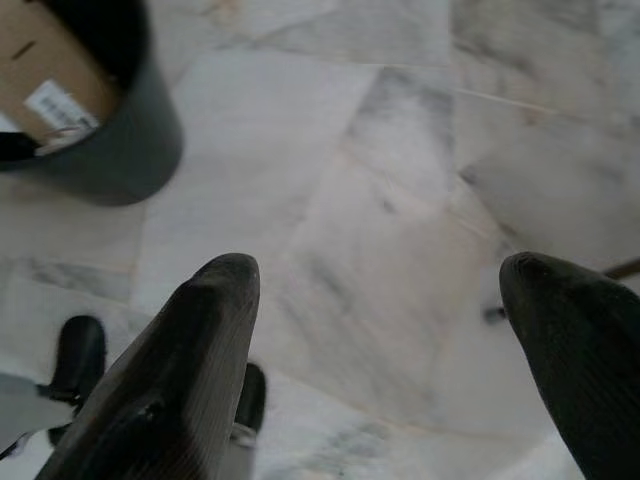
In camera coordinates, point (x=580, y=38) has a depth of 86.5 cm.
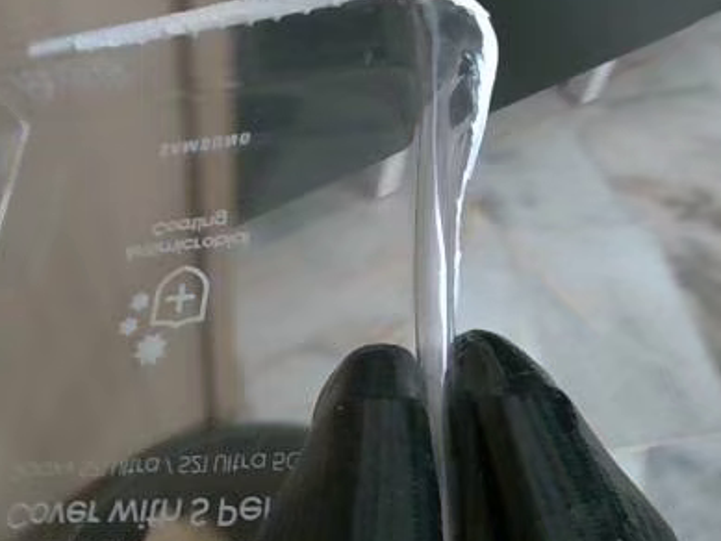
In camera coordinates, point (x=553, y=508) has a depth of 6.4 cm.
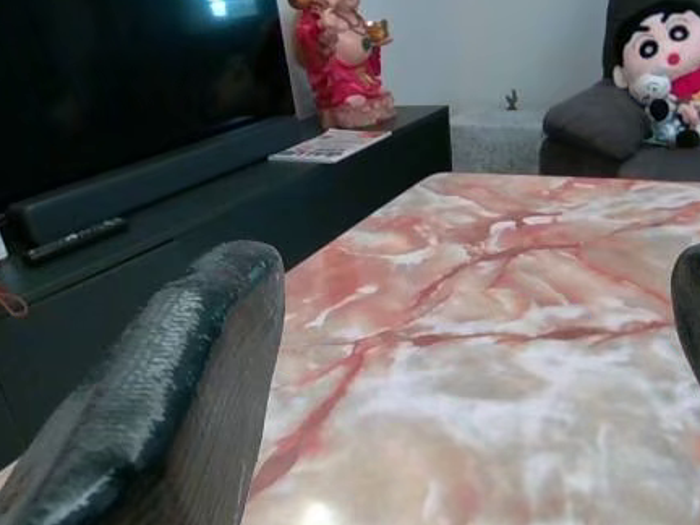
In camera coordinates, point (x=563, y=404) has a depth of 35.0 cm.
